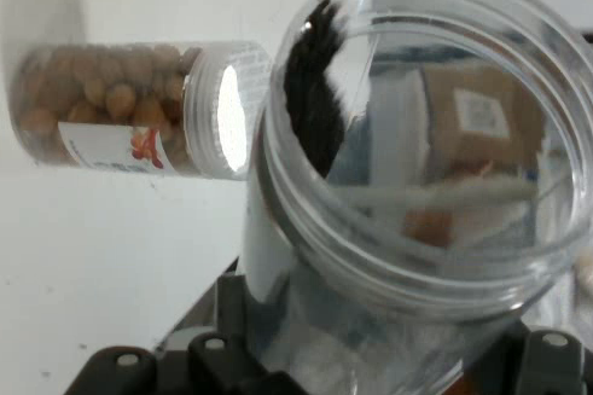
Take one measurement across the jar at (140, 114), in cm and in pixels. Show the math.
True span ≈ 6.0 cm
Edges: (140, 45), (140, 172)
Span in pixels = 172 - 45 = 127 px
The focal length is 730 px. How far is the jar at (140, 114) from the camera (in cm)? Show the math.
Distance from the camera = focal length × true span / span in pixels = 730 × 6.0 / 127 = 34.5 cm
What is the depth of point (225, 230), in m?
0.57
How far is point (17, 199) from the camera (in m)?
0.38
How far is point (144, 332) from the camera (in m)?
0.48
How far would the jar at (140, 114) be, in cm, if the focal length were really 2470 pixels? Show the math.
Distance from the camera = focal length × true span / span in pixels = 2470 × 6.0 / 127 = 116.7 cm
